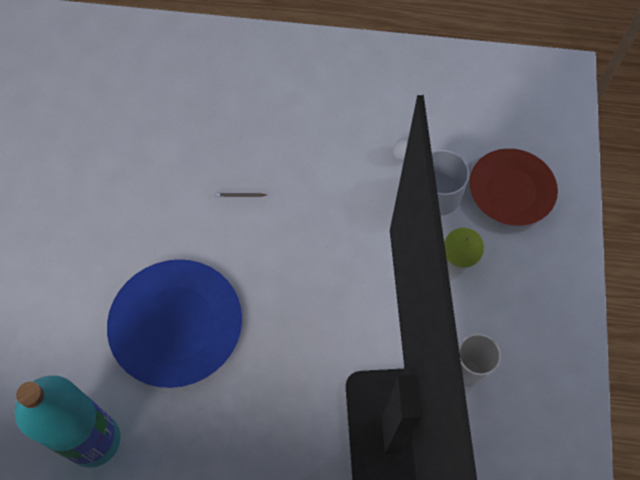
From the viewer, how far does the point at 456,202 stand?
139.3 centimetres

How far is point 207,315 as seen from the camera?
4.368ft

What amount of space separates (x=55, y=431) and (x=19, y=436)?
282mm

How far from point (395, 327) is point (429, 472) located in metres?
0.397

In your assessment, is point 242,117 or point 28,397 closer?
point 28,397

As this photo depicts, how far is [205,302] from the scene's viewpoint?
4.401 ft

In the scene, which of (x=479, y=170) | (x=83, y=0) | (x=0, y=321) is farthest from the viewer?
(x=83, y=0)

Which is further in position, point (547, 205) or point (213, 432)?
point (547, 205)

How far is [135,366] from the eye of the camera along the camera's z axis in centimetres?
128.4

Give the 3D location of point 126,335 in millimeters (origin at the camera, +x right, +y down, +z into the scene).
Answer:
(-328, 162, 1309)

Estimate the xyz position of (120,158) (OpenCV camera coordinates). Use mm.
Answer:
(-378, -155, 1466)

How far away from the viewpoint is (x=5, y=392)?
4.190ft

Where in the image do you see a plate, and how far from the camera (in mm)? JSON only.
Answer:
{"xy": [174, 323], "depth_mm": 1325}

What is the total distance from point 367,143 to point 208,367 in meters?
0.523

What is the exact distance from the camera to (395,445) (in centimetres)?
116.5

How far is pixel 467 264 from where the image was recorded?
1.337 m

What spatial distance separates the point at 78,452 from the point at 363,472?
0.433 meters

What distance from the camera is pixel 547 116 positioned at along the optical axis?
1.512 meters
